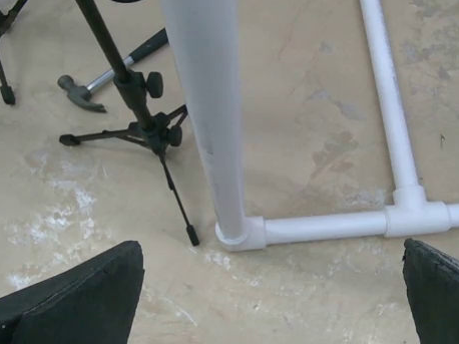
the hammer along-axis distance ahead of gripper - 331 millimeters
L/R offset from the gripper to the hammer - 227 millimeters to the left
